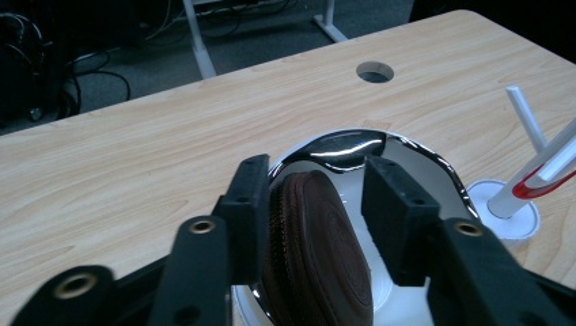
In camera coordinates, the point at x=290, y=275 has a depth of 3.7 in.
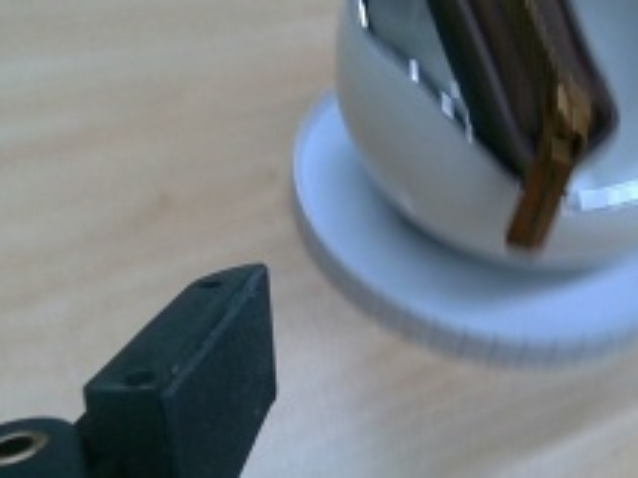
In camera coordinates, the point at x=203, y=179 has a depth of 10.6 in.
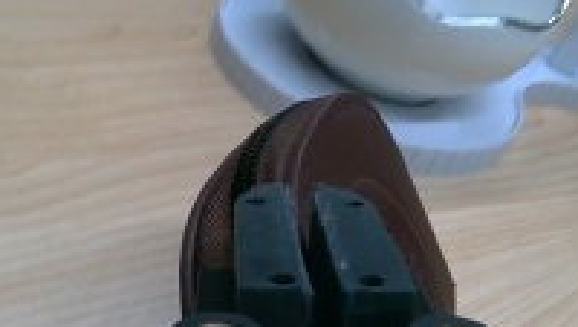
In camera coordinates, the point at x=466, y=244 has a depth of 10.3 in.
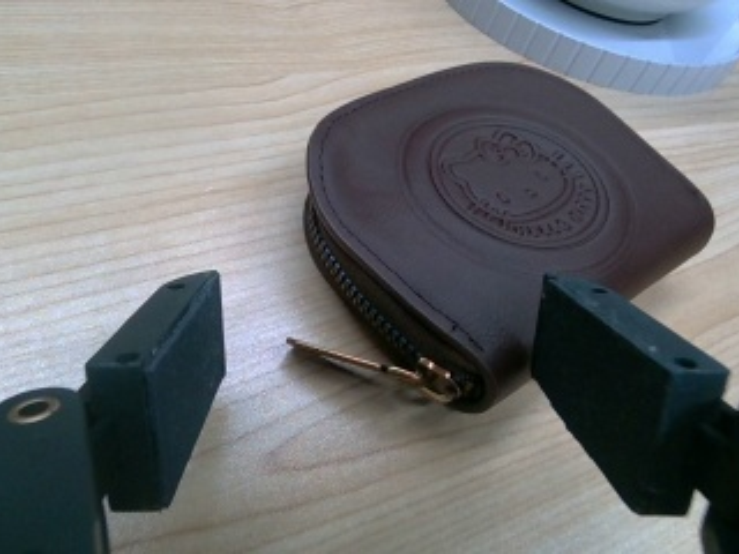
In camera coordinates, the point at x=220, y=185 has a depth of 5.8 in.
